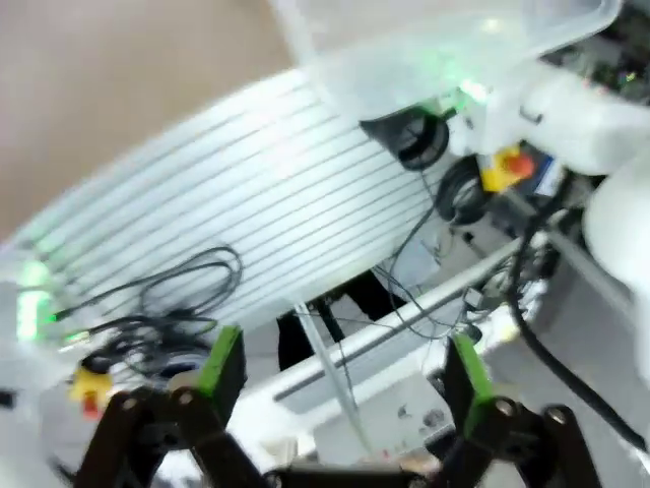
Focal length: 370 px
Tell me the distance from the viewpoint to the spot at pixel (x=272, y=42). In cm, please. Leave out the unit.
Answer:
28.2
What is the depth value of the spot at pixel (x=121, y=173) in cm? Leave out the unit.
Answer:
31.2
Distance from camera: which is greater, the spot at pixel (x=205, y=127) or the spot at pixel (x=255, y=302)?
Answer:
spot at pixel (x=255, y=302)
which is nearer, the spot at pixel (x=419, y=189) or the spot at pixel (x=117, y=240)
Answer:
spot at pixel (x=117, y=240)
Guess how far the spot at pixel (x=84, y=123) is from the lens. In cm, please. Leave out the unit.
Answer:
22.6
